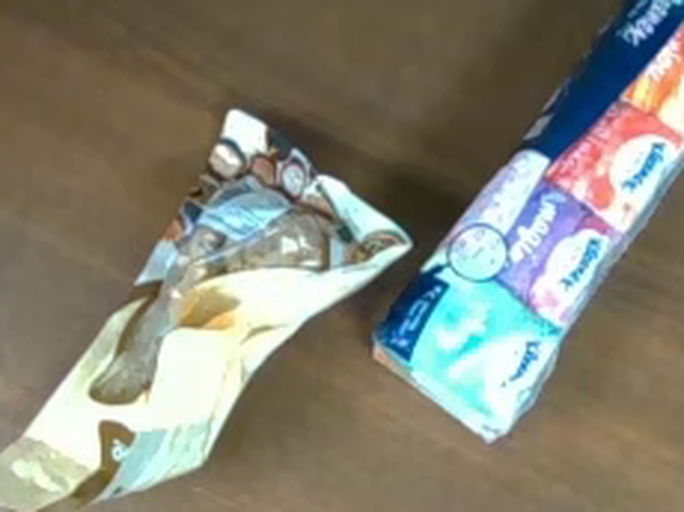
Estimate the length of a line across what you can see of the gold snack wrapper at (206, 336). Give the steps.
True size ≈ 17.6 cm
Edge pixels: (87, 501), (323, 176)
Apparent size = √((323 − 87)² + (501 − 176)²) = 402 px
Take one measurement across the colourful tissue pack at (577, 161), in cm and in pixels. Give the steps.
True size ≈ 6.8 cm
Edge pixels: (531, 128), (651, 216)
Apparent size = √((651 − 531)² + (216 − 128)²) = 149 px
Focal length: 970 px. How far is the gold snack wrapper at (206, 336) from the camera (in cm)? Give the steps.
Distance = focal length × true size / apparent size = 970 × 17.6 / 402 = 42.5 cm
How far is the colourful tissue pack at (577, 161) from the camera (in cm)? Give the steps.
Distance = focal length × true size / apparent size = 970 × 6.8 / 149 = 44.3 cm
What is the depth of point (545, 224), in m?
0.43
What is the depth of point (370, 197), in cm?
49.5
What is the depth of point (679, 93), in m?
0.45
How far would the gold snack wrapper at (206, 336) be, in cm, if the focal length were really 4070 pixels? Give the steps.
Distance = focal length × true size / apparent size = 4070 × 17.6 / 402 = 178.2 cm
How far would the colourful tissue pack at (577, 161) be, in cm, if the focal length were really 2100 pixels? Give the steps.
Distance = focal length × true size / apparent size = 2100 × 6.8 / 149 = 95.8 cm
